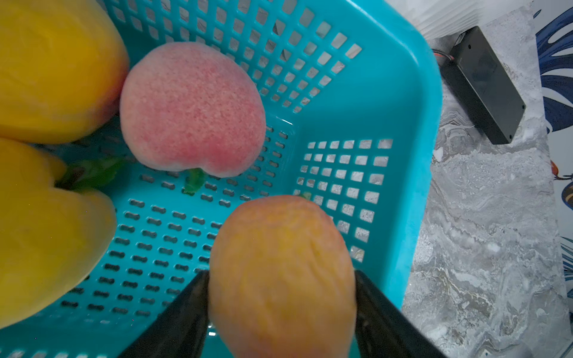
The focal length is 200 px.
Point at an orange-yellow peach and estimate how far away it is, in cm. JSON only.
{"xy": [281, 279], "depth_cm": 7.1}
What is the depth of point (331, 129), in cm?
16.0
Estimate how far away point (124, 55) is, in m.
0.108
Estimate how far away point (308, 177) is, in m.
0.168
